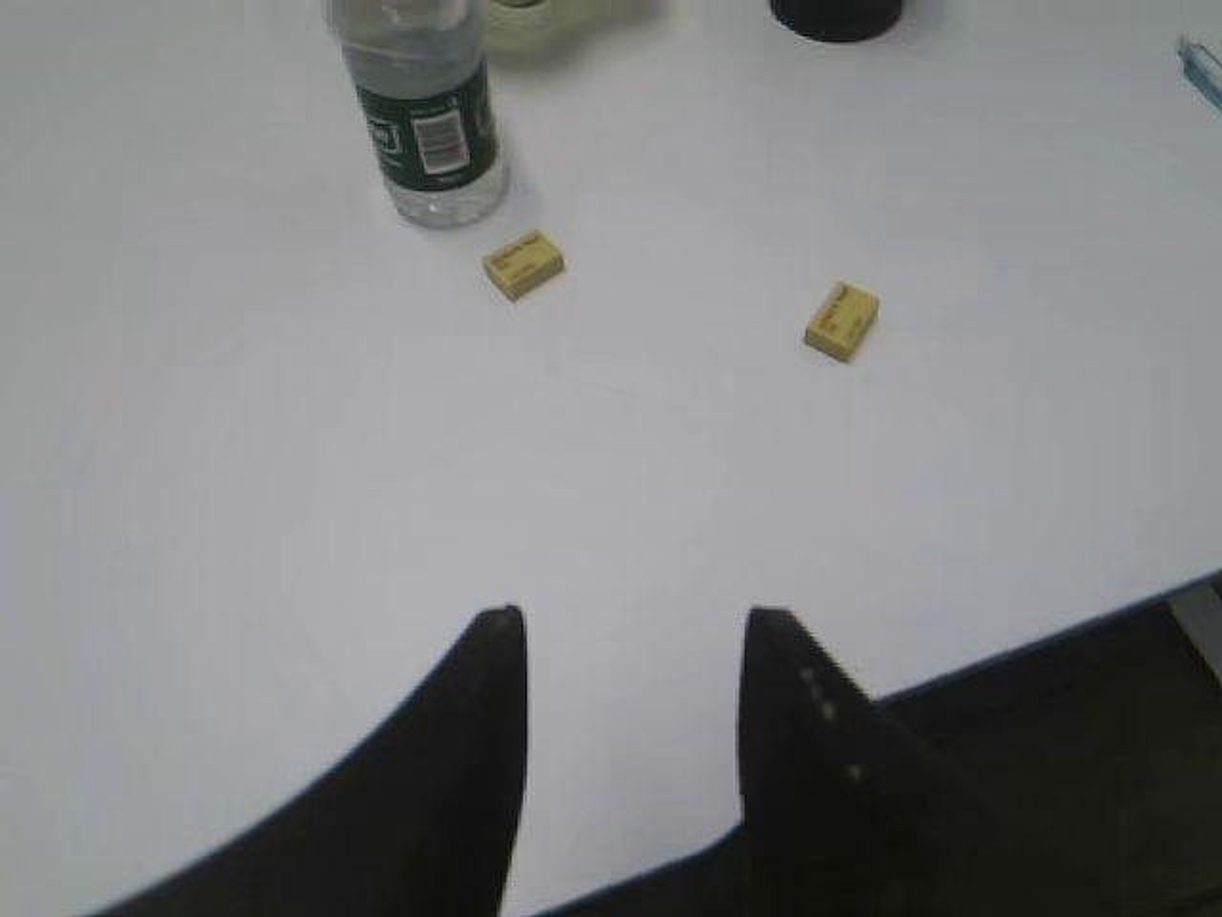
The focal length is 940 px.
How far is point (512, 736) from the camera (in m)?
0.106
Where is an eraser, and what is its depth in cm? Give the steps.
Position in the image: (524, 266)
Opposite edges: (494, 282), (557, 246)
Size in the image = √((557 - 494)² + (282 - 246)²) = 73 px
Actual size ≈ 3.4 cm
Distance = focal length · actual size / size in the image = 940 · 3.4 / 73 = 43.8 cm
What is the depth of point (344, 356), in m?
0.418
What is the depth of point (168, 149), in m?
0.493
